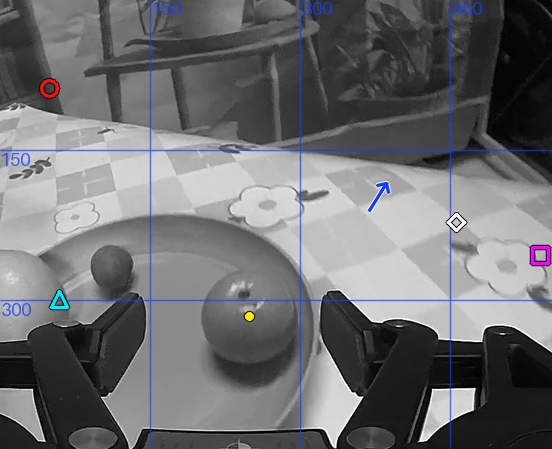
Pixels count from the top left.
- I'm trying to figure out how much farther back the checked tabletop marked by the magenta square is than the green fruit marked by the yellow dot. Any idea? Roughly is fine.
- Close to 63 mm.
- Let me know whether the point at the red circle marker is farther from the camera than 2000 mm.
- no
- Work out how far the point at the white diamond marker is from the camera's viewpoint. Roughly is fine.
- Close to 323 mm.
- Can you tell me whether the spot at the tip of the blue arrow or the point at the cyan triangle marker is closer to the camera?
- That's the point at the cyan triangle marker.
